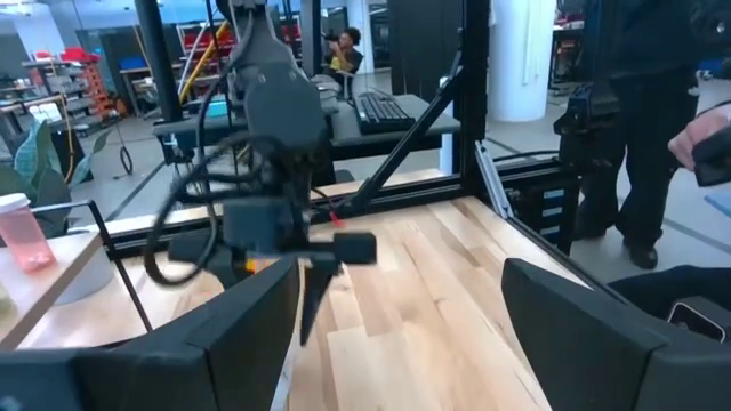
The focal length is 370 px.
By how much, and which way, is the white cap off to the side of the gripper (centimeters)?
29.2 left
Depth reading at the white cap (centimeters)?
29.0
